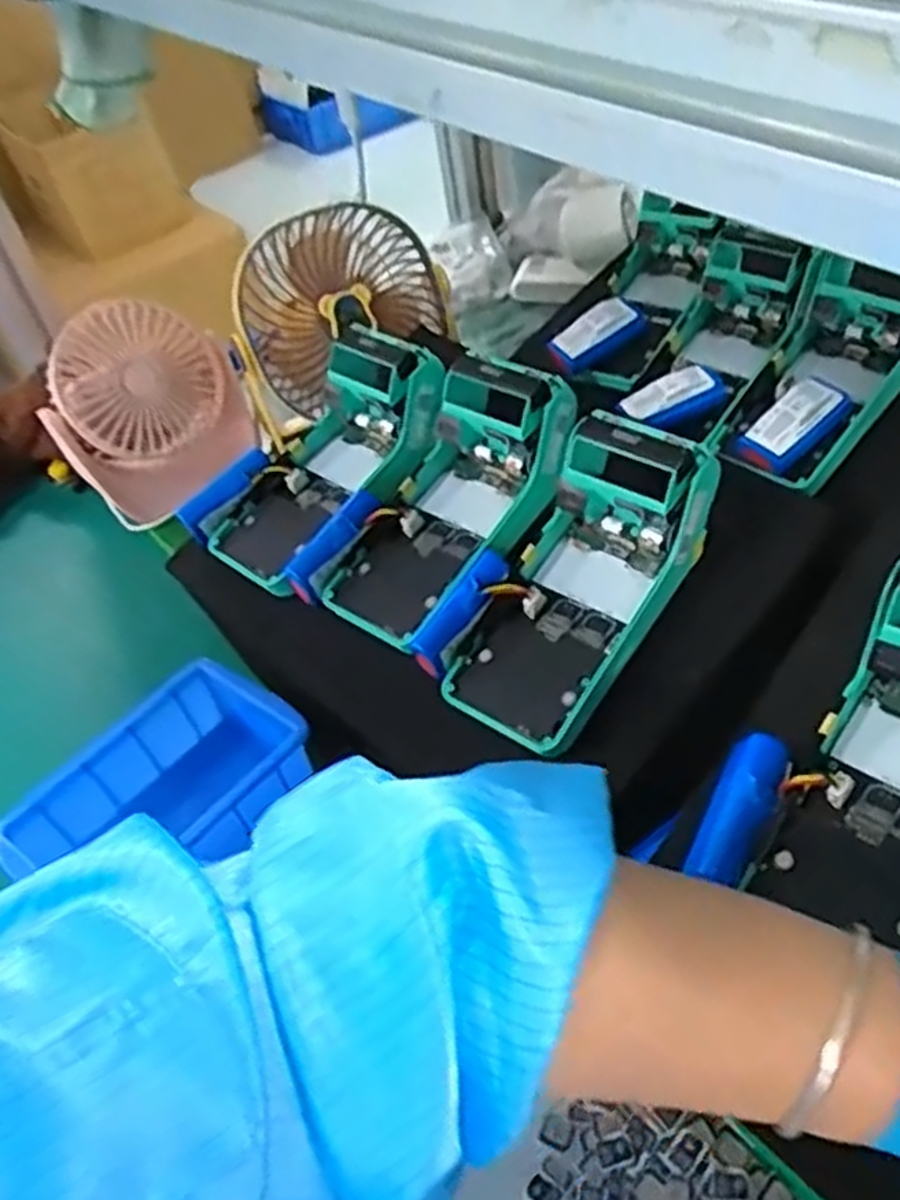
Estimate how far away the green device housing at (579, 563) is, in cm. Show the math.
Opposite edges: (669, 435), (505, 737)
Real size: about 17.9 cm
Size in pixels = sqrt((669 - 505)^2 + (737 - 435)^2) = 344 px
Focal length: about 910 px
Distance from the camera = focal length * real size / size in pixels = 910 * 17.9 / 344 = 47.4 cm
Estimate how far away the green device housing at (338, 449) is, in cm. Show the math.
Opposite edges: (418, 346), (239, 574)
Real size: about 18.1 cm
Size in pixels = sqrt((418 - 239)^2 + (574 - 346)^2) = 290 px
Distance from the camera = focal length * real size / size in pixels = 910 * 18.1 / 290 = 56.8 cm
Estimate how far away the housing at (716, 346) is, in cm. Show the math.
Opposite edges: (782, 238), (669, 432)
Real size: about 14.9 cm
Size in pixels = sqrt((782 - 669)^2 + (432 - 238)^2) = 225 px
Distance from the camera = focal length * real size / size in pixels = 910 * 14.9 / 225 = 60.3 cm
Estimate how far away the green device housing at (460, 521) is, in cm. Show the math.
Opposite edges: (543, 372), (374, 637)
Real size: about 18.1 cm
Size in pixels = sqrt((543 - 374)^2 + (637 - 372)^2) = 314 px
Distance from the camera = focal length * real size / size in pixels = 910 * 18.1 / 314 = 52.5 cm
